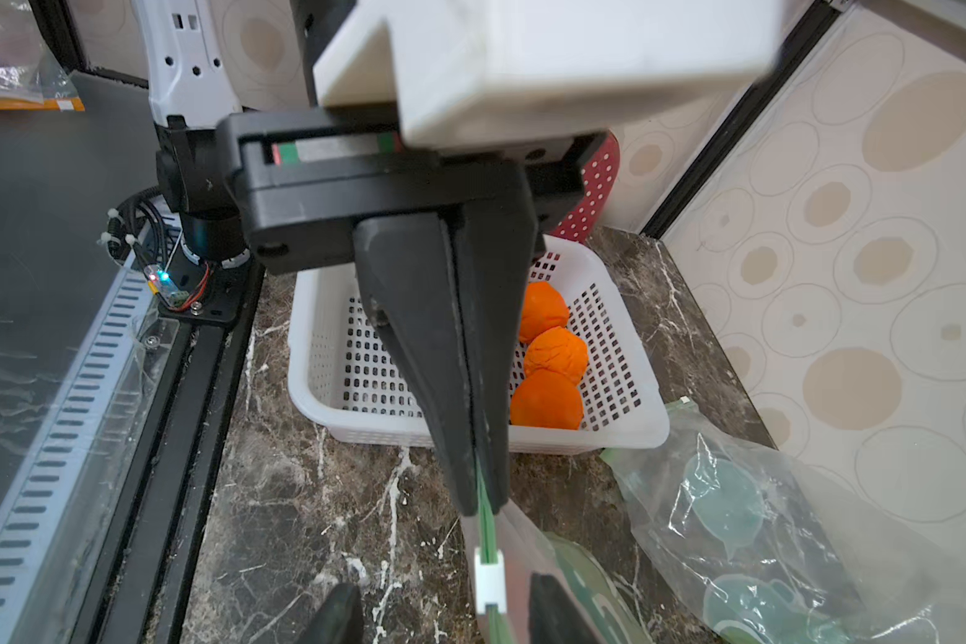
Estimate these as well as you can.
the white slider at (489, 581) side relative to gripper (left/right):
Right.
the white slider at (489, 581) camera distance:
110 millimetres.
